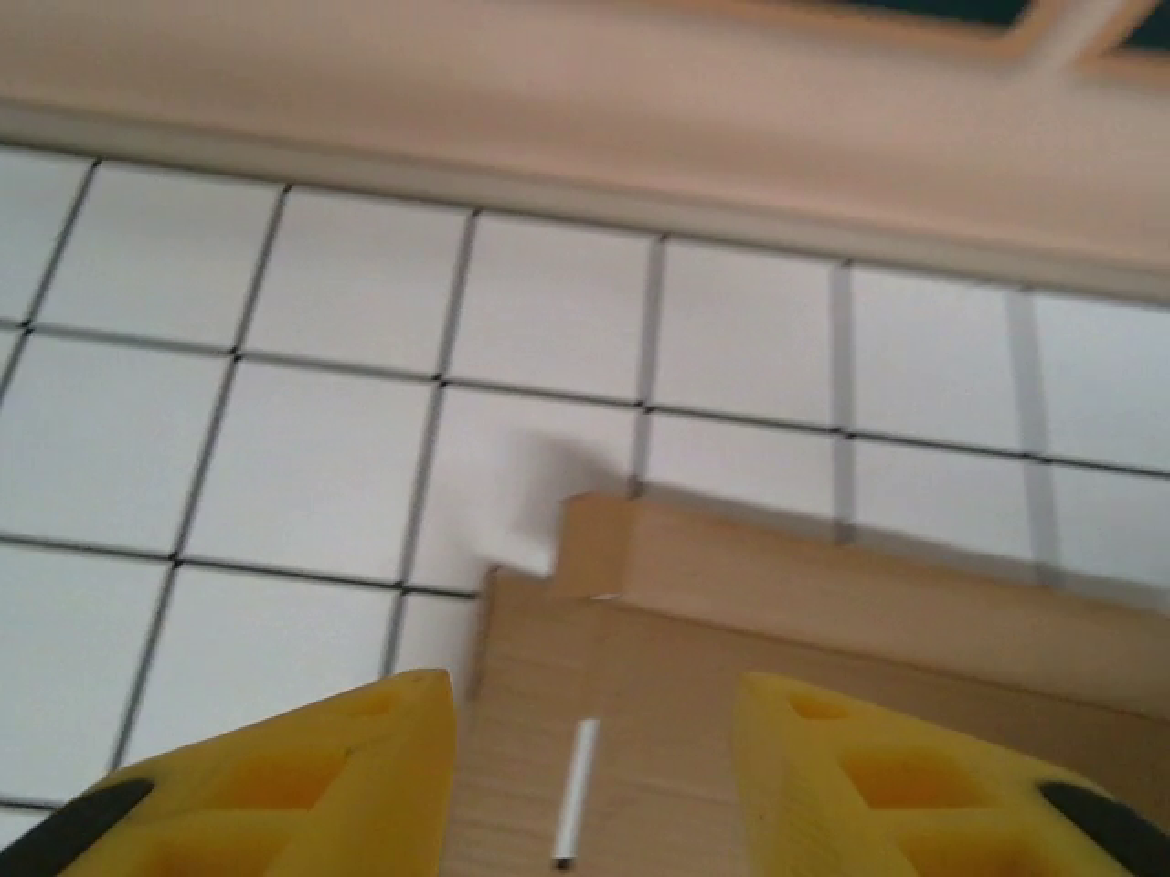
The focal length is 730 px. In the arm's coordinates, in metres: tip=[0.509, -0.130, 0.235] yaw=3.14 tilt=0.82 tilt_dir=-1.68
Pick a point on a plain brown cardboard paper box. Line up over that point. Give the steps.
Plain brown cardboard paper box: at (1057, 676)
Spot straight below the gripper: (531, 709)
Error right in the picture ≈ 0.237 m
Error up in the picture ≈ 0.012 m
Picture right, in the arm's axes = (cos(yaw), sin(yaw)) = (cos(3.14), sin(3.14)) = (-1.000, 0.002)
Picture up, in the arm's axes = (-sin(yaw), cos(yaw)) = (-0.002, -1.000)
Move = error right * picture right + error up * picture up = 0.237 * (-1.000, 0.002) + 0.012 * (-0.002, -1.000) = (-0.237, -0.012) m
New position = tip + move = (0.509, -0.130) + (-0.237, -0.012) = (0.272, -0.142) m
Length of the move = sqrt((-0.237)^2 + (-0.012)^2) = 0.237 m
Already lined up (within 0.02 m)? 0.237 >= 0.02, so no
